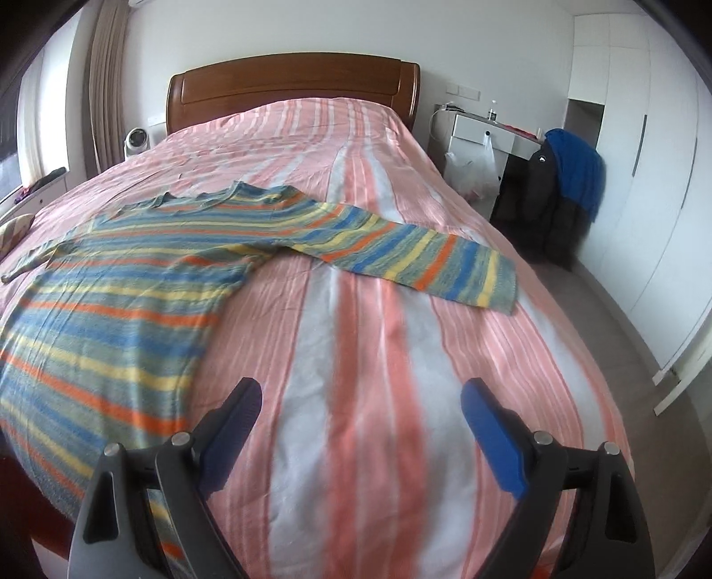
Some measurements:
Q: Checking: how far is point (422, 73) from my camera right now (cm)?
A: 136.1 cm
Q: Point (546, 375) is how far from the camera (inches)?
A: 6.4 in
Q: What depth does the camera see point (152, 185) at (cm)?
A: 47.3 cm
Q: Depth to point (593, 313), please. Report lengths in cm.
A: 119.3 cm
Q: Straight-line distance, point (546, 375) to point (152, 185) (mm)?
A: 786 mm
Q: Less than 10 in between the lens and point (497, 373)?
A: yes
